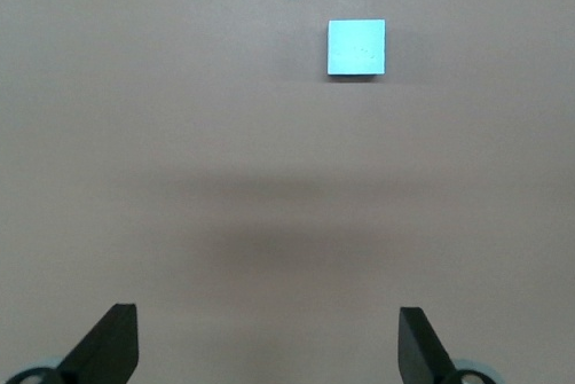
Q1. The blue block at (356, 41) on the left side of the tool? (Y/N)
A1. N

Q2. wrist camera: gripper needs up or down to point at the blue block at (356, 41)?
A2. up

